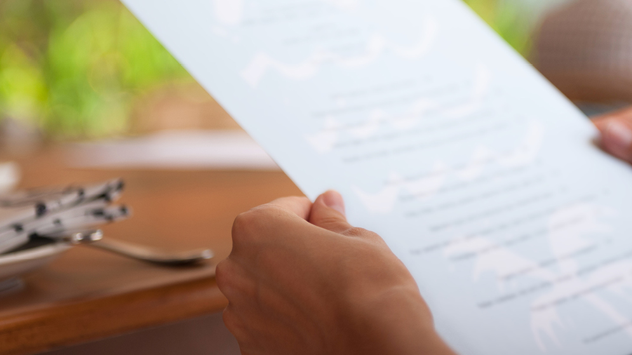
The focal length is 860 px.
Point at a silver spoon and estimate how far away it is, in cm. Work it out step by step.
Location: (140, 250)
Endpoints: (67, 237), (213, 256)
Apparent span = sqrt((213 - 67)^2 + (256 - 237)^2) = 147 px
True span ≈ 11.0 cm
Depth = focal length * true span / apparent span = 860 * 11.0 / 147 = 64.4 cm
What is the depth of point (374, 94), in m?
0.615
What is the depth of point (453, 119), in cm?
63.5
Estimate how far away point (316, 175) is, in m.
0.569
